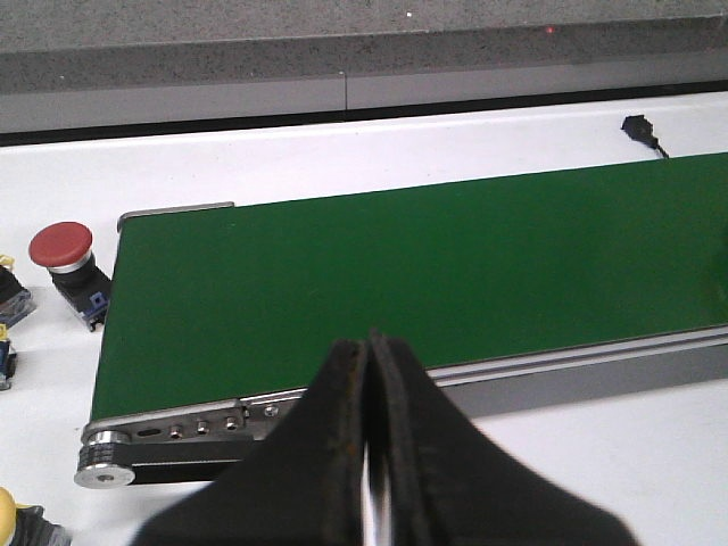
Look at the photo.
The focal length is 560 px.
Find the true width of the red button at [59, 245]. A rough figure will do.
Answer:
A grasp on the red button at [59, 245] requires a jaw opening of about 4 centimeters.
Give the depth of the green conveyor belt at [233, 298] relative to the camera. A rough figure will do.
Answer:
The green conveyor belt at [233, 298] has a depth from the camera of 34 centimeters.
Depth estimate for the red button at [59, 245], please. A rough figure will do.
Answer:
The distance between the lens and the red button at [59, 245] is 36 centimeters.
